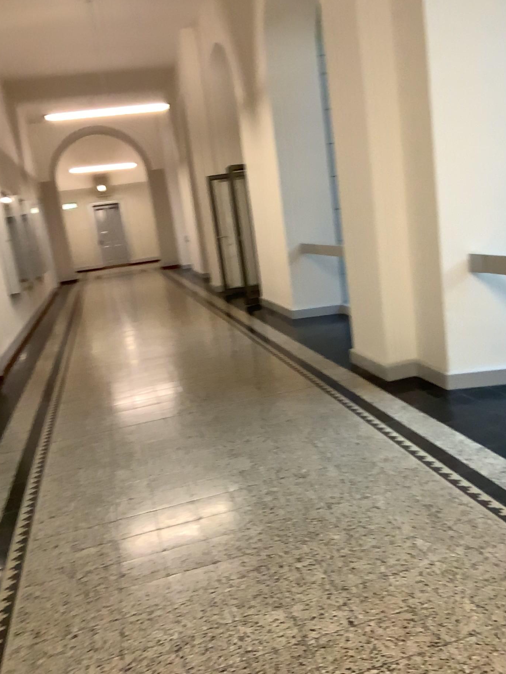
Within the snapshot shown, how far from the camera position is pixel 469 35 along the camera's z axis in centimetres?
375

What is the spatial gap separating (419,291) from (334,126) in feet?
5.00

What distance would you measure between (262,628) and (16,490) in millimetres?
2019

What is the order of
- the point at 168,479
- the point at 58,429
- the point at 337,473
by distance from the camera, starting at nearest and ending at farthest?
the point at 337,473 → the point at 168,479 → the point at 58,429

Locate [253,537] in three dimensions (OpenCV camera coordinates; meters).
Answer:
(0.01, 0.91, 2.69)

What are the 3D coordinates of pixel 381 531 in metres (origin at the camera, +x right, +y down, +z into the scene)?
(0.56, 0.85, 2.58)

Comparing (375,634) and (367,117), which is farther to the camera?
(367,117)

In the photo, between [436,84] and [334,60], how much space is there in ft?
3.29

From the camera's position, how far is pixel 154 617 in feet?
7.34

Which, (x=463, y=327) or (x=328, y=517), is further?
(x=463, y=327)

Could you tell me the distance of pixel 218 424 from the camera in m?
4.18

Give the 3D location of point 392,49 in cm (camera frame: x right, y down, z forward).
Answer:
(98, -204, 415)

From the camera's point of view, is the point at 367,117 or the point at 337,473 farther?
the point at 367,117

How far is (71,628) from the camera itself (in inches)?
88.5

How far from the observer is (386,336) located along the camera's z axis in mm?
4651

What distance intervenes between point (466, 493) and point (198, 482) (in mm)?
1414

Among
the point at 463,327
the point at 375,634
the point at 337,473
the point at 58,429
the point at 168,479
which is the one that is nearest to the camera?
the point at 375,634

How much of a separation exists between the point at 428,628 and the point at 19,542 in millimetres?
1983

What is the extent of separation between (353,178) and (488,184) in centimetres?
106

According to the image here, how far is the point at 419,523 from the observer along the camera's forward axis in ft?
8.54

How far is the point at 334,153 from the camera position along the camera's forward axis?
4.89 metres

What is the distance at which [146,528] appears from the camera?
2.89 m

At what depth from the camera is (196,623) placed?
2.17 metres
